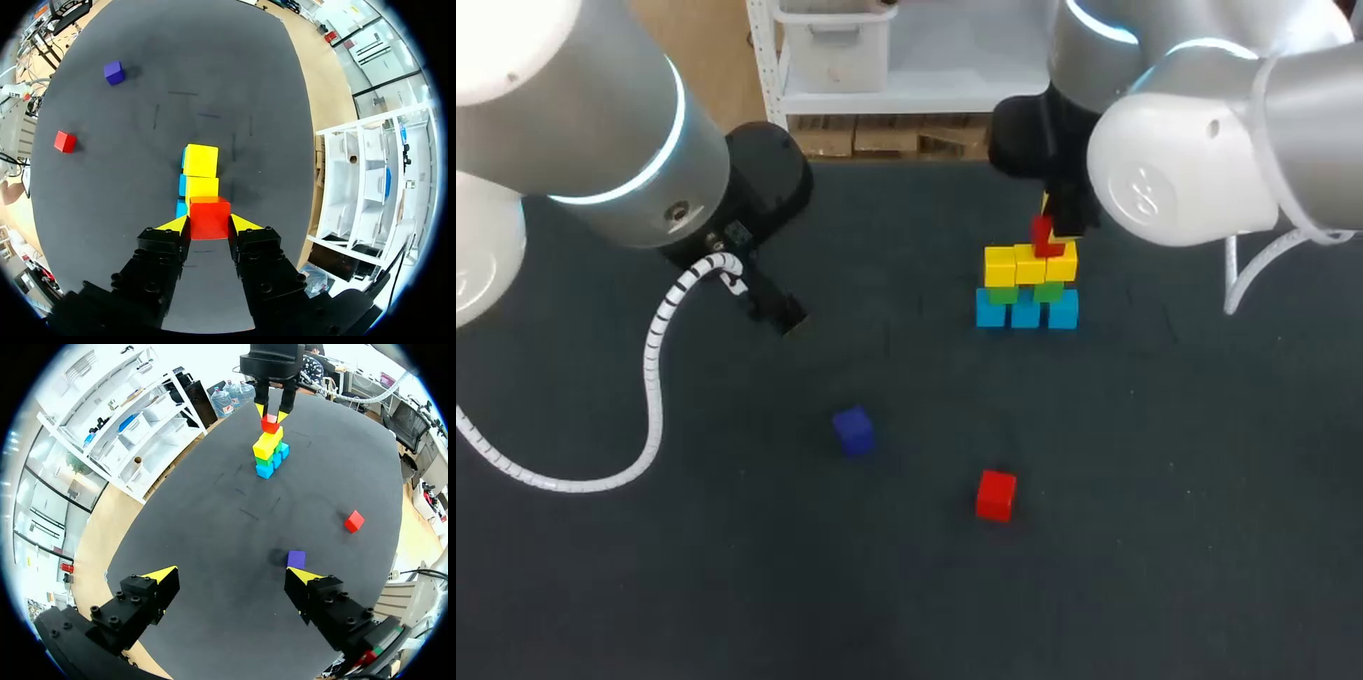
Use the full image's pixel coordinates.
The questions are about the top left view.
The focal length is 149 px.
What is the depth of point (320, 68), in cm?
141.3
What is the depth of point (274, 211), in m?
0.260
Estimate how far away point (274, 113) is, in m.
0.270
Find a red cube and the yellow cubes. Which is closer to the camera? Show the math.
Red cube: pixel (209, 217), depth ~ 10.3 cm
Yellow cubes: pixel (201, 159), depth ~ 14.1 cm
Depths: 10.3 < 14.1
Closer to the camera: red cube
